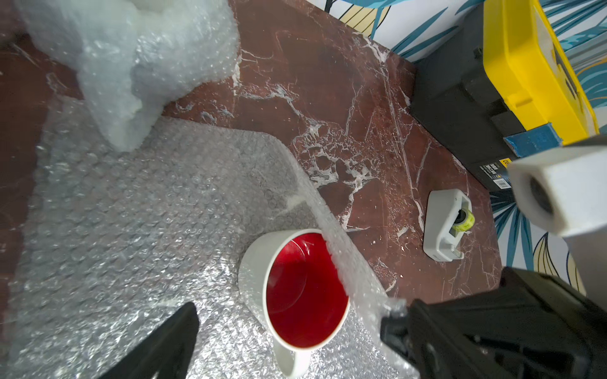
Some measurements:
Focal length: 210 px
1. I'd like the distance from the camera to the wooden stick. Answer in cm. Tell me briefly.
This image doesn't seem to have a wooden stick in it.
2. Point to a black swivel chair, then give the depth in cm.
I can't find the black swivel chair in this picture.
